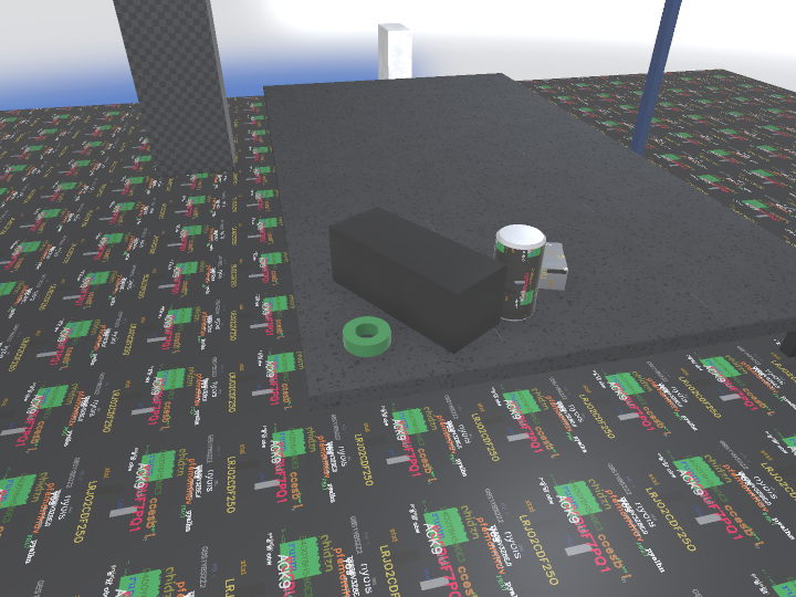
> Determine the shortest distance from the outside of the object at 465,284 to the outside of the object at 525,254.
Around 0.6cm.
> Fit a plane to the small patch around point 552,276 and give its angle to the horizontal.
Around 90 deg.
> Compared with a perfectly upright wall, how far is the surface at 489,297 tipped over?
Around 0 deg.
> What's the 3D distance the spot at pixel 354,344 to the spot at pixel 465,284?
Around 16.1cm.
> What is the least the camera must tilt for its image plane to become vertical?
Around 34 deg.
